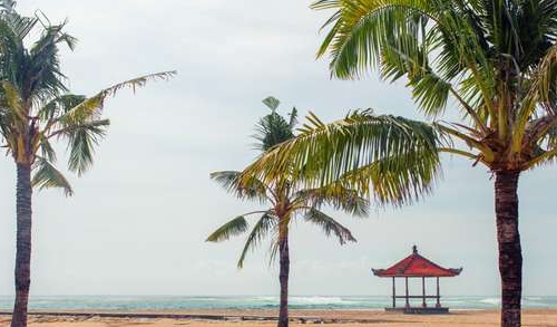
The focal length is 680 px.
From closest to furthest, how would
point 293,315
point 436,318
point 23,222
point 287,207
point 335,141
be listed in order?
point 335,141 → point 23,222 → point 287,207 → point 436,318 → point 293,315

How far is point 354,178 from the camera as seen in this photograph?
383 inches

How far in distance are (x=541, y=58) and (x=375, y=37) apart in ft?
8.08

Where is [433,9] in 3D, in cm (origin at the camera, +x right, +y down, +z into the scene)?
(222, -220, 964)

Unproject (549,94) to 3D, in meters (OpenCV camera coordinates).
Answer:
(3.75, -0.96, 9.22)

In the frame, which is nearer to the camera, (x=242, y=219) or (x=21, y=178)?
(x=21, y=178)

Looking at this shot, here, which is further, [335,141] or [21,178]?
[21,178]

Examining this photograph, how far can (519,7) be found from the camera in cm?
965

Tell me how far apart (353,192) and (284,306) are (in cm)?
1162

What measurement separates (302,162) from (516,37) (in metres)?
3.44

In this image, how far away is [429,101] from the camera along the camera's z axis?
1071 centimetres

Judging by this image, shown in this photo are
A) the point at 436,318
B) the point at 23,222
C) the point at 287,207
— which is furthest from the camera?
the point at 436,318

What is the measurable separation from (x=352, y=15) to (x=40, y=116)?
9423 millimetres

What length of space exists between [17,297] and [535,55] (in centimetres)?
1240

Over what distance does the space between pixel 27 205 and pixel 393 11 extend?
10599mm

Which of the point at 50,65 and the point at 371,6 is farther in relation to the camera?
the point at 50,65

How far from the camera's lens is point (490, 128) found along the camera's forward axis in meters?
9.51

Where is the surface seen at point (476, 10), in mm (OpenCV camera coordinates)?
(2912, -2247, 9904)

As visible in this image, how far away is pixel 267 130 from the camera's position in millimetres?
21089

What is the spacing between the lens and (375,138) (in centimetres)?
931

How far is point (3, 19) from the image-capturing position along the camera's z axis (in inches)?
636

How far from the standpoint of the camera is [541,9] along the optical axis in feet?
31.4

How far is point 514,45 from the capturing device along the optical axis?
963 cm
